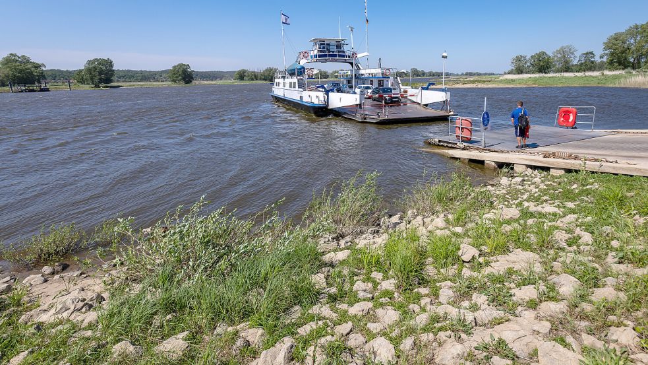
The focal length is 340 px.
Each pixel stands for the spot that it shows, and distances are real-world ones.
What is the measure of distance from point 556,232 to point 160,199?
10625mm

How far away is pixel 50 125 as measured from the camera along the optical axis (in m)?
29.0

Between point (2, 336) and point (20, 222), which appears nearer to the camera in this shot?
point (2, 336)

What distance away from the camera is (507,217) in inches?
254

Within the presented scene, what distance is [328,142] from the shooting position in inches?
803

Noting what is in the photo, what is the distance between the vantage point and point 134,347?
3652mm

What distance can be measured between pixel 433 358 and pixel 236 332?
212 cm

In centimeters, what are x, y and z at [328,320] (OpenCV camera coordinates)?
(5, 161, 395)

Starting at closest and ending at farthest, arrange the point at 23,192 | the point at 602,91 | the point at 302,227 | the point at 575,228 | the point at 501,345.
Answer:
1. the point at 501,345
2. the point at 575,228
3. the point at 302,227
4. the point at 23,192
5. the point at 602,91

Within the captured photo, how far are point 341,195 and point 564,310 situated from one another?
238 inches

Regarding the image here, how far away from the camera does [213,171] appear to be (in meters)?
14.2

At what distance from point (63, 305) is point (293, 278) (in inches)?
127

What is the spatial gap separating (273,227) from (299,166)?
7964 mm

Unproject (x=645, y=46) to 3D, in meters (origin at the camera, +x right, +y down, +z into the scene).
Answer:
(65.93, -27.89, 69.38)

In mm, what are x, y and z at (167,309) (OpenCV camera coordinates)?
(-1969, 1604, 4258)

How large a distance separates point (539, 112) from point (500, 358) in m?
30.3

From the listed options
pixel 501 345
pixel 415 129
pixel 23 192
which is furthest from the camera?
pixel 415 129

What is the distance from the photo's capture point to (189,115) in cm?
3488

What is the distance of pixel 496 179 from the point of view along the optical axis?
11117 millimetres

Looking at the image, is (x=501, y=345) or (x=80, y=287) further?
(x=80, y=287)

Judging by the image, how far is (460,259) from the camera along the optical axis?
4.96 meters

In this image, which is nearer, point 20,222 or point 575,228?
point 575,228

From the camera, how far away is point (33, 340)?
3867mm
